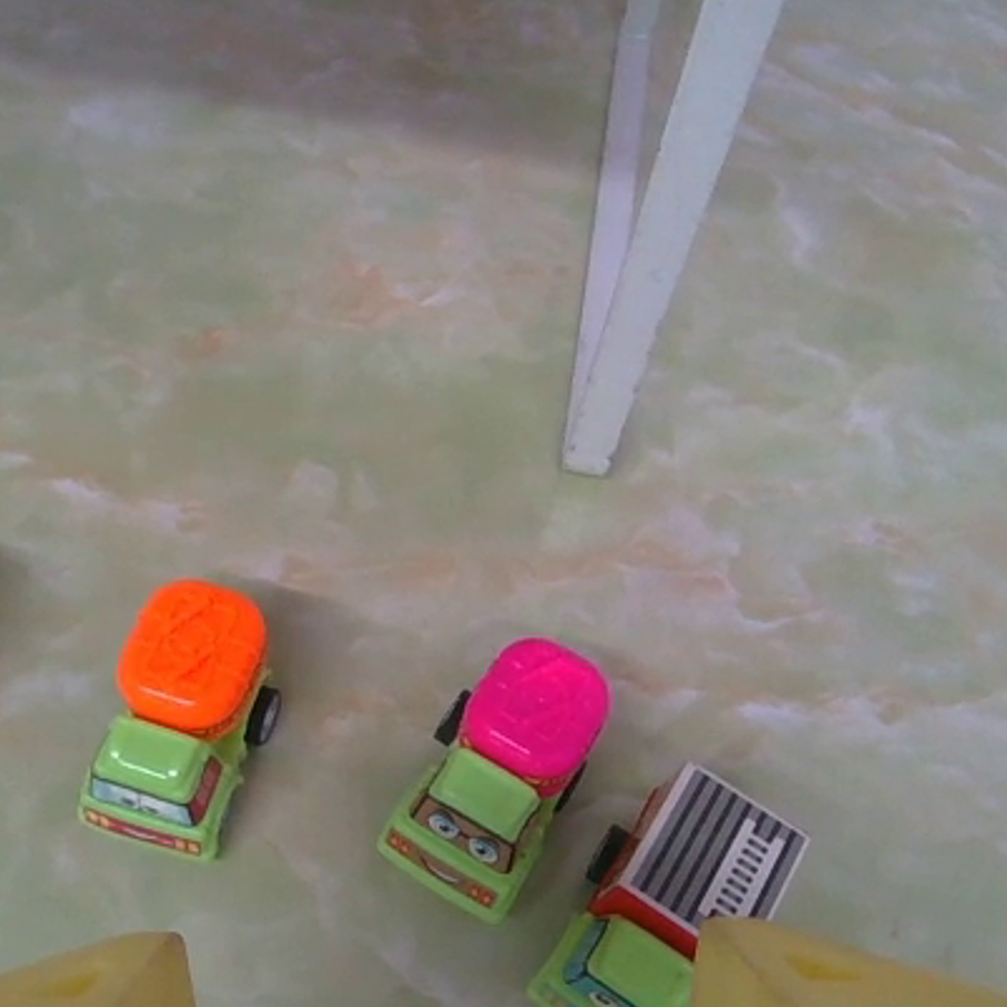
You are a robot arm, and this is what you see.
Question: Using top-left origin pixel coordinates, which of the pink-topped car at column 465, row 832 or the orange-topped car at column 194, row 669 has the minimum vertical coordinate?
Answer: The orange-topped car

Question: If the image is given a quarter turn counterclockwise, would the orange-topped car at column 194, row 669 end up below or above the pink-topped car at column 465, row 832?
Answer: Below

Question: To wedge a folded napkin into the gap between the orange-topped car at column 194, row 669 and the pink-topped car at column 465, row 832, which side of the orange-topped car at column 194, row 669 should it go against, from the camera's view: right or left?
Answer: Right

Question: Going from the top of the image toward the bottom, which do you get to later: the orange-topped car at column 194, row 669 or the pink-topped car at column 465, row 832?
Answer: The pink-topped car

